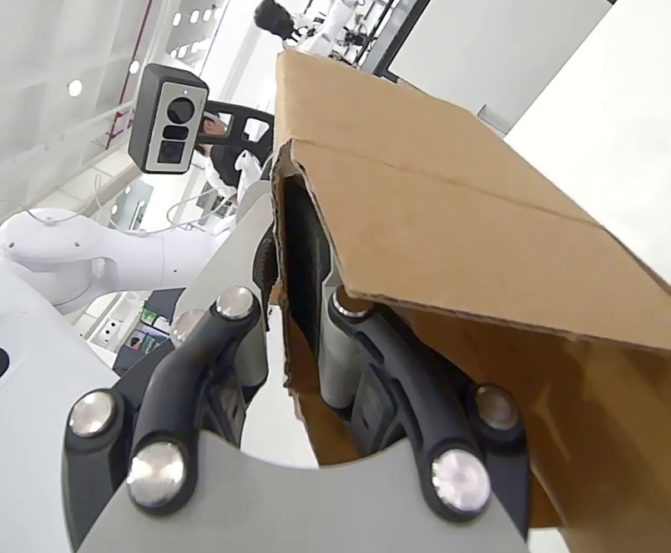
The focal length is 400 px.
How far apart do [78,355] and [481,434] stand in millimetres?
432

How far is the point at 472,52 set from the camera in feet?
2.65

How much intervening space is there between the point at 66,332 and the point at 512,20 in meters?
0.94

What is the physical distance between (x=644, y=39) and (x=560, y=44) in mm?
394

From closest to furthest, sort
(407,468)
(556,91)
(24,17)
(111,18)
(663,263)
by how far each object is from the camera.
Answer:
(407,468) < (663,263) < (556,91) < (24,17) < (111,18)

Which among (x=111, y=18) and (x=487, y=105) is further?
(x=111, y=18)

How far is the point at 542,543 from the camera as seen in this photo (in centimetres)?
36.3

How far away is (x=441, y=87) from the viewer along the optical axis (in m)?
0.86

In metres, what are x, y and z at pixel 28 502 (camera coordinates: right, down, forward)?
(-0.233, 0.172, 0.310)

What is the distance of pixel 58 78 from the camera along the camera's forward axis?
4407 mm

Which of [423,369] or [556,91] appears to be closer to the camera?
[423,369]

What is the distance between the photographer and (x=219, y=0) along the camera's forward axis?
551.4 centimetres

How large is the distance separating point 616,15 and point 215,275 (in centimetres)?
70.0

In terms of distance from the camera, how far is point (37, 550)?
1.003ft

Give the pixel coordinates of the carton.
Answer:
[460,193]

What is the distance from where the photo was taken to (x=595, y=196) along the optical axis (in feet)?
1.47

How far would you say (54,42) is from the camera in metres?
4.06

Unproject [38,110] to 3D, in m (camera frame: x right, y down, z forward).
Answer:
(-3.693, -1.998, 4.392)
